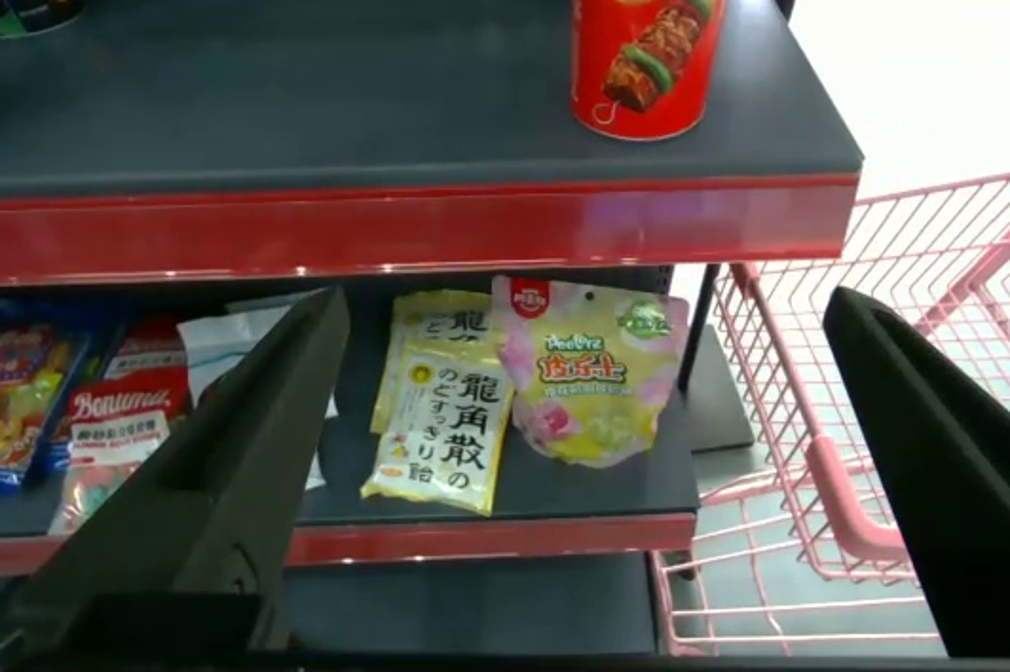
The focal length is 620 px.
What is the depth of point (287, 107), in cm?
31.5
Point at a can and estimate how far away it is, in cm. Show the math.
Location: (644, 29)
Edge pixels: (572, 64), (710, 64)
Apparent size = 710 − 572 = 138 px
Actual size ≈ 6.0 cm
Distance from the camera = focal length × actual size ÷ apparent size = 620 × 6.0 ÷ 138 = 27.0 cm
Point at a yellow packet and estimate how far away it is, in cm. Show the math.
Location: (443, 437)
Edge pixels: (426, 500), (456, 341)
Apparent size = √((456 − 426)² + (500 − 341)²) = 162 px
Actual size ≈ 17.9 cm
Distance from the camera = focal length × actual size ÷ apparent size = 620 × 17.9 ÷ 162 = 68.5 cm
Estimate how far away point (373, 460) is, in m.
0.646
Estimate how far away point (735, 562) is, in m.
1.015
